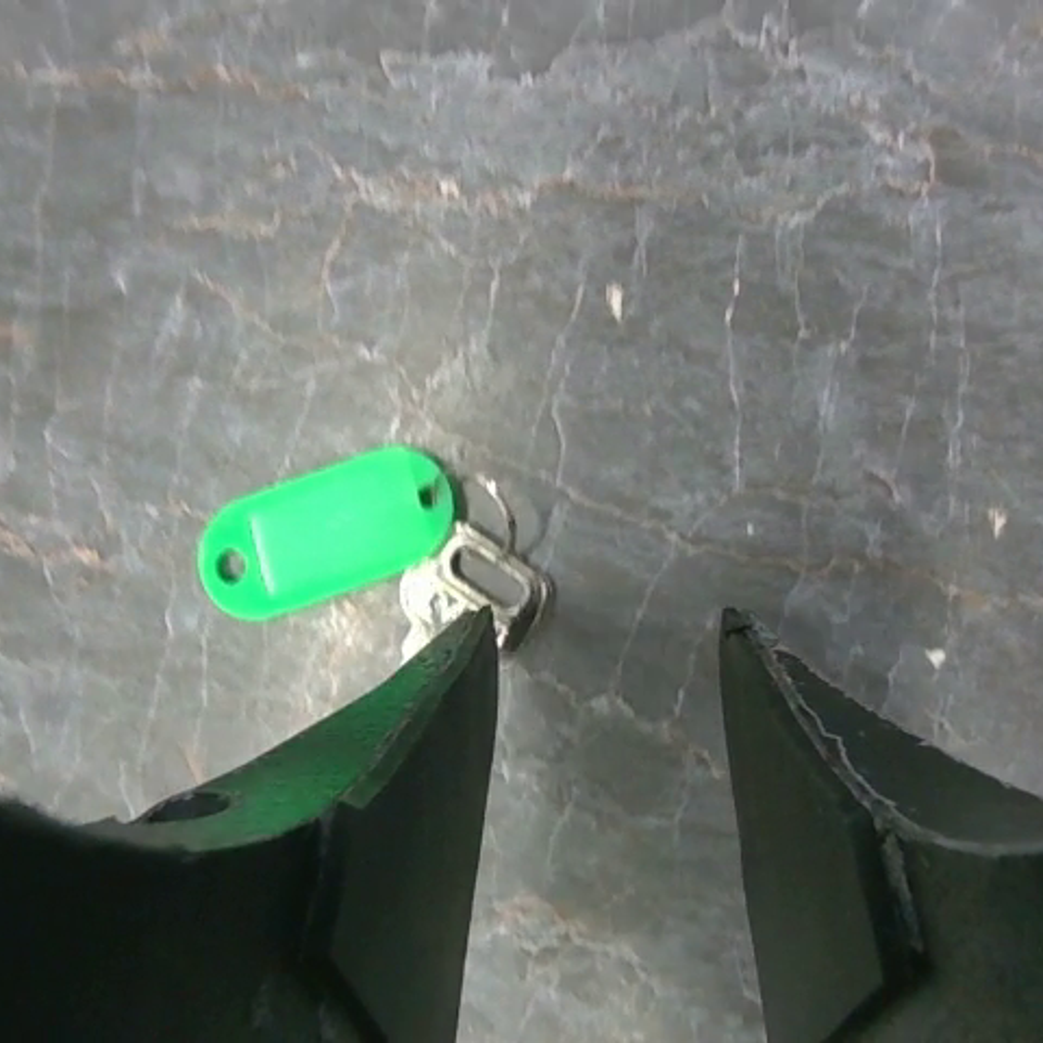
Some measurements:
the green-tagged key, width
2.2 cm
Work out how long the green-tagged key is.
4.7 cm
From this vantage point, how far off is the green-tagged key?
16.3 cm
